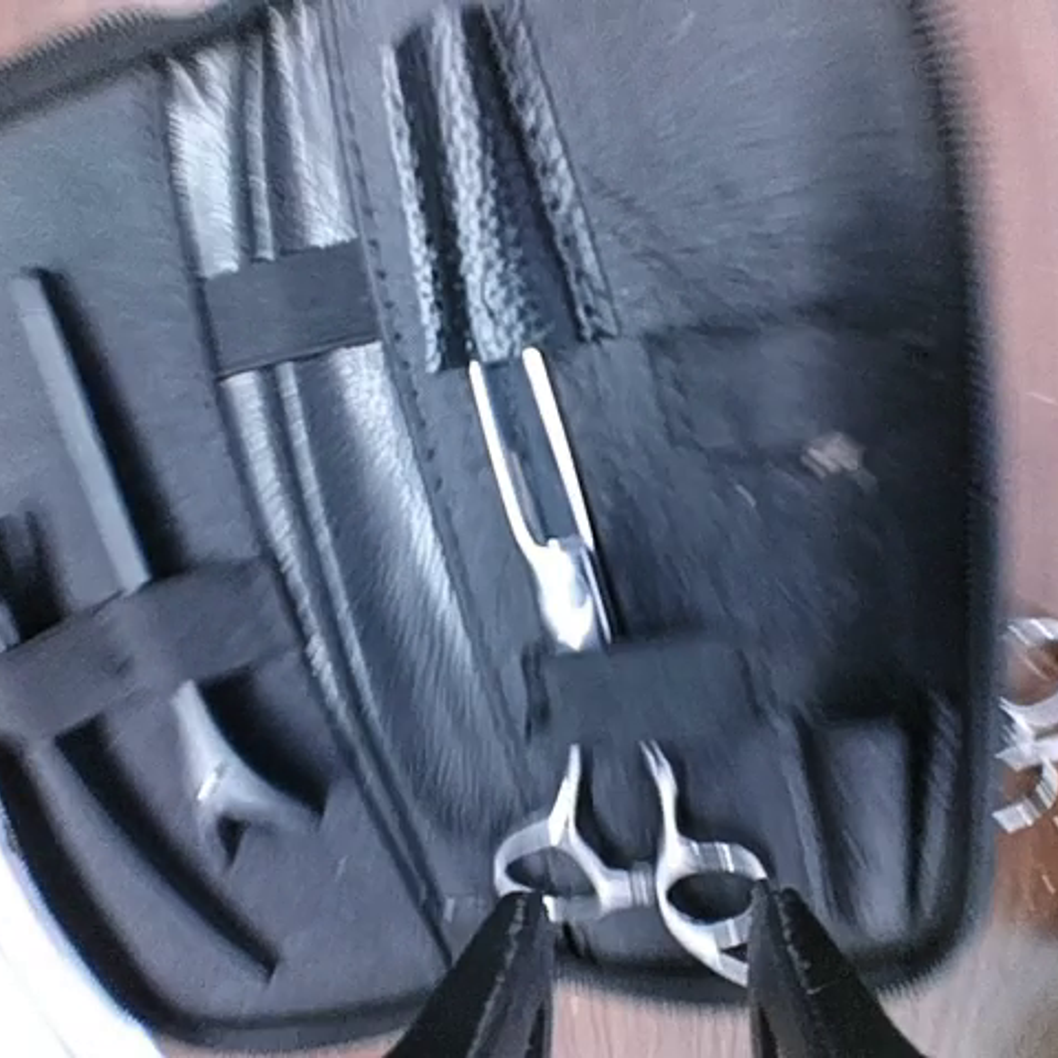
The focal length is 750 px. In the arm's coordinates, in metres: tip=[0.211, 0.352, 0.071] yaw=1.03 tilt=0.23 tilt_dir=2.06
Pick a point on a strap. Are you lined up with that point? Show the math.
Strap: at (298, 307)
Where the gripper would land: (623, 775)
Offset right in the picture ≈ -0.050 m
Offset up in the picture ≈ 0.085 m
Picture right, in the arm's axes = (cos(yaw), sin(yaw)) = (cos(1.03), sin(1.03)) = (0.515, 0.857)
Picture up, in the arm's axes = (-sin(yaw), cos(yaw)) = (-0.857, 0.515)
Move = offset right × picture right + offset up × picture up = -0.050 × (0.515, 0.857) + 0.085 × (-0.857, 0.515) = (-0.099, 0.001) m
Target = tip + move = (0.211, 0.352) + (-0.099, 0.001) = (0.112, 0.353) m
Length of the move = √((-0.099)² + 0.001²) = 0.099 m
Lined up (within 0.02 m)? 0.099 ≥ 0.02, so no
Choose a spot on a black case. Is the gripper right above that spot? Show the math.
Black case: at (283, 210)
Where the gripper would land: (623, 775)
Offset right in the picture ≈ -0.053 m
Offset up in the picture ≈ 0.101 m
Picture right, in the arm's axes = (cos(yaw), sin(yaw)) = (cos(1.03), sin(1.03)) = (0.515, 0.857)
Picture up, in the arm's axes = (-sin(yaw), cos(yaw)) = (-0.857, 0.515)
Move = offset right × picture right + offset up × picture up = -0.053 × (0.515, 0.857) + 0.101 × (-0.857, 0.515) = (-0.114, 0.007) m
Target = tip + move = (0.211, 0.352) + (-0.114, 0.007) = (0.097, 0.359) m
Length of the move = √((-0.114)² + 0.007²) = 0.114 m
Lined up (within 0.02 m)? 0.114 ≥ 0.02, so no
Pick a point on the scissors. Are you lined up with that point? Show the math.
Scissors: at (644, 882)
Where the gripper would land: (623, 775)
Offset right in the picture ≈ 0.003 m
Offset up in the picture ≈ -0.027 m
Picture right, in the arm's axes = (cos(yaw), sin(yaw)) = (cos(1.03), sin(1.03)) = (0.515, 0.857)
Picture up, in the arm's axes = (-sin(yaw), cos(yaw)) = (-0.857, 0.515)
Move = offset right × picture right + offset up × picture up = 0.003 × (0.515, 0.857) + (-0.027) × (-0.857, 0.515) = (0.025, -0.011) m
Target = tip + move = (0.211, 0.352) + (0.025, -0.011) = (0.236, 0.341) m
Length of the move = √(0.025² + (-0.011)²) = 0.027 m
Lined up (within 0.02 m)? 0.027 ≥ 0.02, so no
